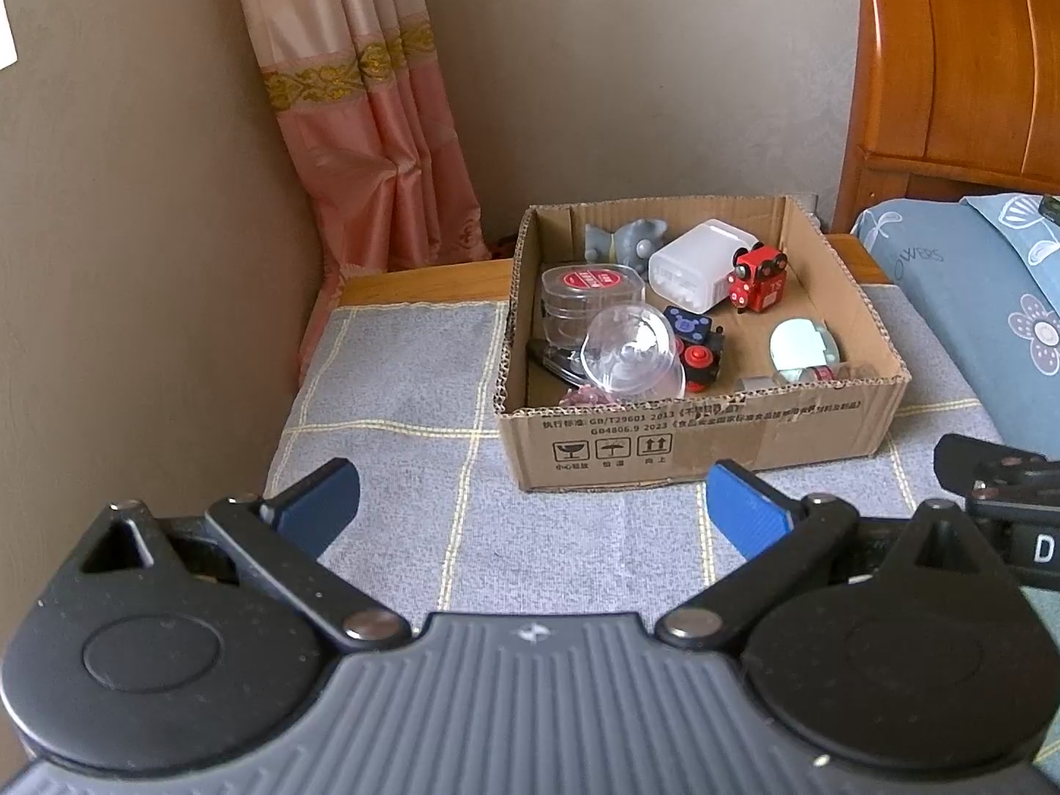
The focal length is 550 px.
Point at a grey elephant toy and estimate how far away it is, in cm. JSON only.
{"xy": [634, 241], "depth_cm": 44.8}
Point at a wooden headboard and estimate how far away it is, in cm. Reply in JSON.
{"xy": [951, 27], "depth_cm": 57.2}
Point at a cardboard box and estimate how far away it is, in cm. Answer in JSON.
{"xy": [671, 439], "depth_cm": 30.2}
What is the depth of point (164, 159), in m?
0.48
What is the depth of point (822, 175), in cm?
95.3
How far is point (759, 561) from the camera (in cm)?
7.3
